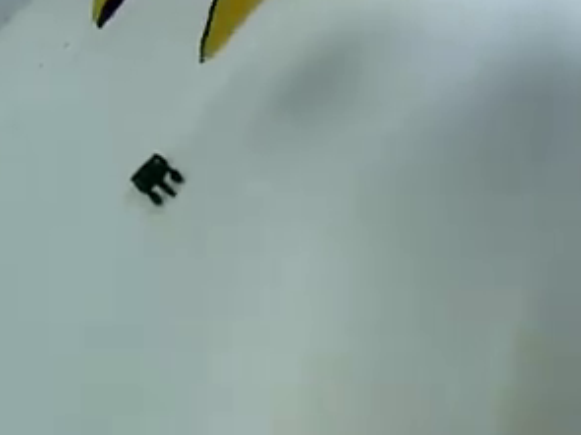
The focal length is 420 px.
What is the distance between the camera and the spot at pixel (x=513, y=30)?
[1] 11.8 cm
[2] 75.3 cm
[3] 21.9 cm
[4] 40.6 cm

3

What is the distance between the camera and the spot at pixel (x=87, y=355)?
[1] 42.8 cm
[2] 26.1 cm
[3] 16.0 cm
[4] 9.8 cm

3

What is the distance between the camera and the spot at pixel (x=178, y=296)?
[1] 16.2 cm
[2] 30.9 cm

1

What is the distance between the camera and the spot at pixel (x=497, y=382)?
[1] 3.8 cm
[2] 5.4 cm
[3] 11.3 cm
[4] 7.8 cm

3

What is the distance between the camera and the spot at pixel (x=416, y=164)?
[1] 16.9 cm
[2] 8.6 cm
[3] 12.1 cm

1

